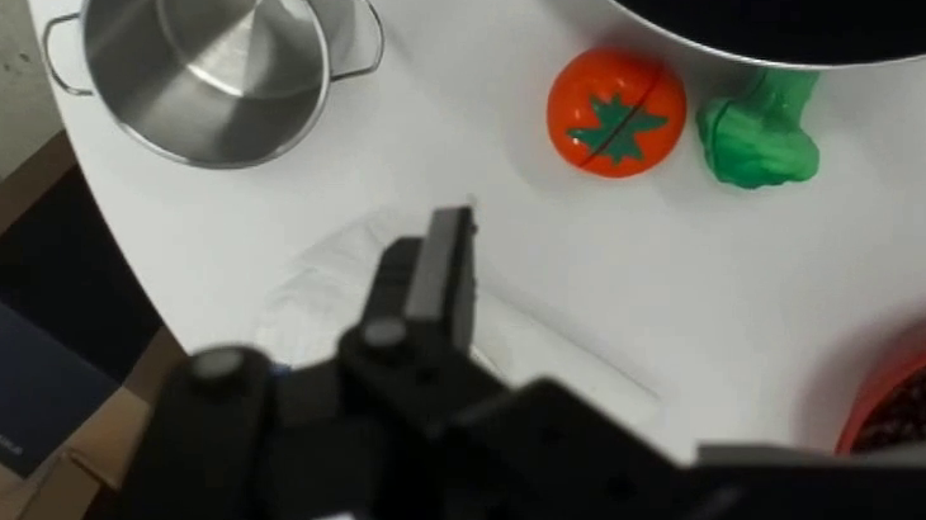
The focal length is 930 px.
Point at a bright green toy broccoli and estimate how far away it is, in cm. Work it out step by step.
Position in the image: (759, 147)
Endpoints: (698, 129), (799, 128)
Apparent size = sqrt((799 - 698)^2 + (129 - 128)^2) = 101 px
True size ≈ 4.1 cm
Depth = focal length * true size / apparent size = 930 * 4.1 / 101 = 37.8 cm
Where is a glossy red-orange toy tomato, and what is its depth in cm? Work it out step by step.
Position in the image: (618, 105)
Endpoints: (548, 97), (681, 130)
Apparent size = sqrt((681 - 548)^2 + (130 - 97)^2) = 137 px
True size ≈ 5.7 cm
Depth = focal length * true size / apparent size = 930 * 5.7 / 137 = 38.7 cm
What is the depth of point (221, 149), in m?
0.384
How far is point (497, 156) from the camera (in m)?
0.441
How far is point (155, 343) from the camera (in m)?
0.808
